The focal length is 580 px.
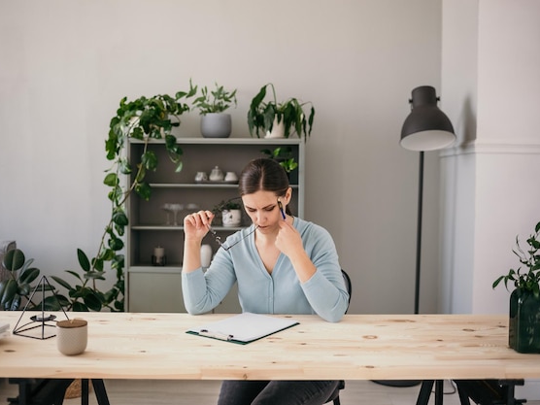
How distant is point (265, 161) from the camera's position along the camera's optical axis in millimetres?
2219

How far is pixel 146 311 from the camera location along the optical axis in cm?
378

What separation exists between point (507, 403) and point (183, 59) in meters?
3.14

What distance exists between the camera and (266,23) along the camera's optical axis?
4.08m

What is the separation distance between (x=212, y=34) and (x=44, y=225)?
1806 millimetres

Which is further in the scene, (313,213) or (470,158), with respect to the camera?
(313,213)

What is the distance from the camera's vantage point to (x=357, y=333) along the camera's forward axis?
1887 mm

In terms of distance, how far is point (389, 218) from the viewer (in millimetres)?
4154

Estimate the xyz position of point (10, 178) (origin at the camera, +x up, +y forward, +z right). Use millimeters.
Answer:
(173, 4117, -1846)

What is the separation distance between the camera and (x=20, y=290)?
10.9 feet

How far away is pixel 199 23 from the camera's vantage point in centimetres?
407

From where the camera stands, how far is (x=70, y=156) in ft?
13.5

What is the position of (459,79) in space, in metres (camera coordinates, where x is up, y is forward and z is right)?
(0.78, 3.67, 1.20)

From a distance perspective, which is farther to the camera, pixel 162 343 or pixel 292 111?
pixel 292 111

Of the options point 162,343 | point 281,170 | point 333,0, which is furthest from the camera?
point 333,0

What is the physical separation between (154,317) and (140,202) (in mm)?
2082

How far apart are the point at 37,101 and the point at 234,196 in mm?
1545

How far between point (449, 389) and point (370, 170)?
1542 millimetres

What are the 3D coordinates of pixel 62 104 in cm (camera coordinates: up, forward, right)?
(69, 409, -146)

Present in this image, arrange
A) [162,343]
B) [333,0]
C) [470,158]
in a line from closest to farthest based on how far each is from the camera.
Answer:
[162,343], [470,158], [333,0]

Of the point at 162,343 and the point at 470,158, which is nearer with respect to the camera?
the point at 162,343

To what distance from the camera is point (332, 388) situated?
6.35ft

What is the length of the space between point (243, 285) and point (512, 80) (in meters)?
2.08
